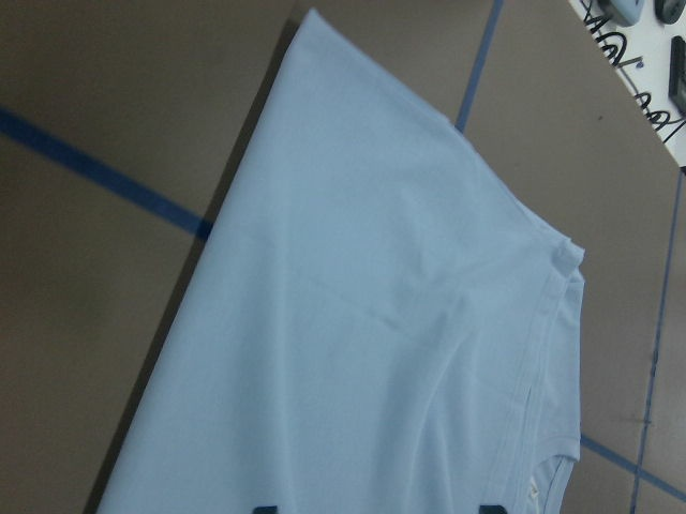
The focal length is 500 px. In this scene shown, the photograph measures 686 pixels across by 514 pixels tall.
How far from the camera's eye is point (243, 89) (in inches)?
10.39

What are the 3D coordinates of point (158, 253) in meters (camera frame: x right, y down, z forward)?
(-0.086, -0.003, 0.231)

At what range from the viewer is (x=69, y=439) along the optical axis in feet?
0.671

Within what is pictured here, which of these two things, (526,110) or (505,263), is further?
(526,110)

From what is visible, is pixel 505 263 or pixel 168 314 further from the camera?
pixel 505 263

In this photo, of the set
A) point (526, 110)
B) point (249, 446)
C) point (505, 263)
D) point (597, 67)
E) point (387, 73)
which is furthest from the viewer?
point (597, 67)

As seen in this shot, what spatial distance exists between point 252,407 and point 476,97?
0.939ft

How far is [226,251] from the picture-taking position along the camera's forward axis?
252 mm

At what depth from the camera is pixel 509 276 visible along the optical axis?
1.306 ft

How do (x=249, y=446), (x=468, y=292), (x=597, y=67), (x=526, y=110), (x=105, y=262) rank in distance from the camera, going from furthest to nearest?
(x=597, y=67)
(x=526, y=110)
(x=468, y=292)
(x=249, y=446)
(x=105, y=262)

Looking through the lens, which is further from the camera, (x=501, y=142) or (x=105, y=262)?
(x=501, y=142)

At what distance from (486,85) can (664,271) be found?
0.382 m

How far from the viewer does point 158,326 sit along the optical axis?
9.05 inches

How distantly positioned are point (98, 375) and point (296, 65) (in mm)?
192

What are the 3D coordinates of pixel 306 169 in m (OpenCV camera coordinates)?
(-0.021, -0.052, 0.285)

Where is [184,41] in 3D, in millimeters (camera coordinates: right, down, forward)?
(-78, -108, 245)

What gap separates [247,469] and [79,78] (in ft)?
0.653

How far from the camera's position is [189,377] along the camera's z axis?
0.235 m

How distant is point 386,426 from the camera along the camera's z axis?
0.311 metres

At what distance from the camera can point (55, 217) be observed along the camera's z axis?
8.11 inches

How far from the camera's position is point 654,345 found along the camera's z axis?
22.80 inches

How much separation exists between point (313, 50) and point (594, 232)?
353 millimetres

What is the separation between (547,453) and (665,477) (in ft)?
0.959
